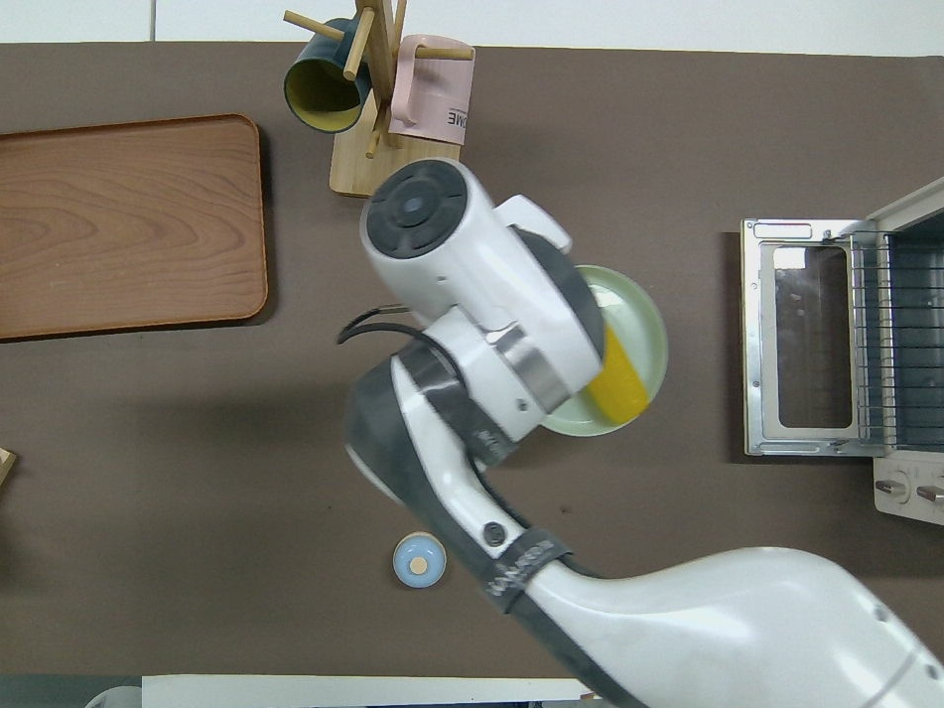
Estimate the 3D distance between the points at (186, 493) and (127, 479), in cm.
7.3
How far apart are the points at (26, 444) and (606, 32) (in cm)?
90.5
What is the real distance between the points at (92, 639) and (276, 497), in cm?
27.0
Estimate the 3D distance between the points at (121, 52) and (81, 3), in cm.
8.7
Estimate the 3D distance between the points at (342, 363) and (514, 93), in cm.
41.5
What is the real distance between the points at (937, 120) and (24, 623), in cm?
130.2
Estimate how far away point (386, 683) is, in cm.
81.7
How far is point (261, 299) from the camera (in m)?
0.850
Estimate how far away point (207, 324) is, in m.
0.853
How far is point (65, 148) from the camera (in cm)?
87.5
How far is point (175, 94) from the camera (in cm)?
87.9
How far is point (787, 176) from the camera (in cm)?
87.8
